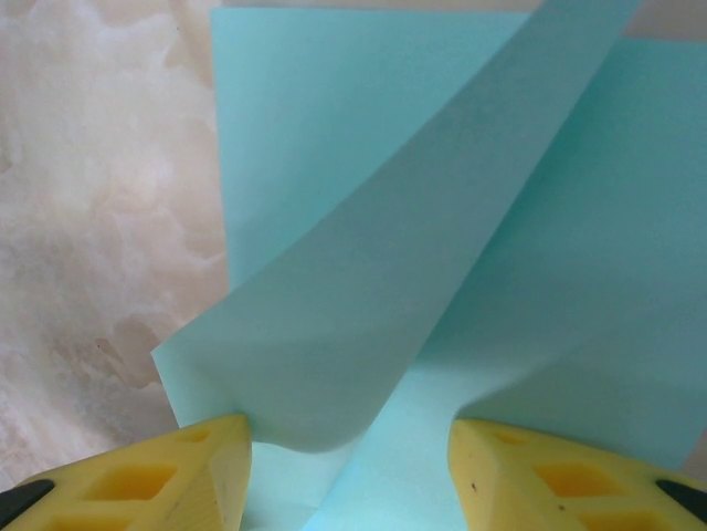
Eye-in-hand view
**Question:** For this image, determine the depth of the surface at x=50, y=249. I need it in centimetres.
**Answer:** 14.7 cm

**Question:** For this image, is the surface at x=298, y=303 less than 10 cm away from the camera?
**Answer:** yes

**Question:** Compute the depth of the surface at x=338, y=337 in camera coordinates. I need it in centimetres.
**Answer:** 8.3 cm

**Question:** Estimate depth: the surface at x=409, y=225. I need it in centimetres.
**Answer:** 7.4 cm

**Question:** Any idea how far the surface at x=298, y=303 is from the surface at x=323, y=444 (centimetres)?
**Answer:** 3.6 cm

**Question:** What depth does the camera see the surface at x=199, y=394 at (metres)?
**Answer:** 0.092 m

